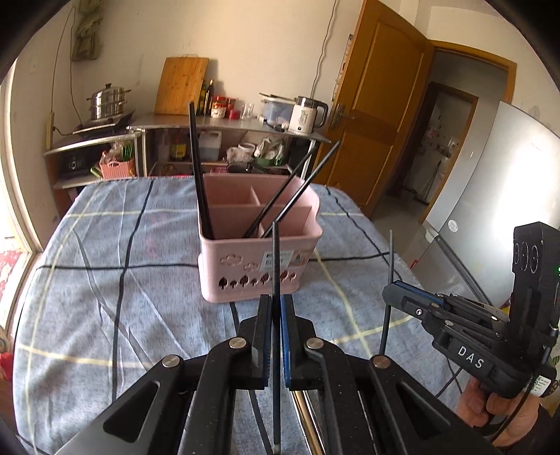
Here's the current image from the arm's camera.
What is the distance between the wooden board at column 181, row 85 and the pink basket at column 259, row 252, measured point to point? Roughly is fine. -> 58 in
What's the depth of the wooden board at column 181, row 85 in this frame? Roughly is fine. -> 41 in
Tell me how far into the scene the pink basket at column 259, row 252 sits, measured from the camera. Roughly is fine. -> 10 in
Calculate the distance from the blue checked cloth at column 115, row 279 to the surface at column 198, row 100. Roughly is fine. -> 54 in
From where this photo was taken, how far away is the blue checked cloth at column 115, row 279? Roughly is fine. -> 10 in
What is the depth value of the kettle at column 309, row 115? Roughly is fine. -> 42 in
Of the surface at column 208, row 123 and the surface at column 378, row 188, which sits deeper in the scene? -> the surface at column 378, row 188
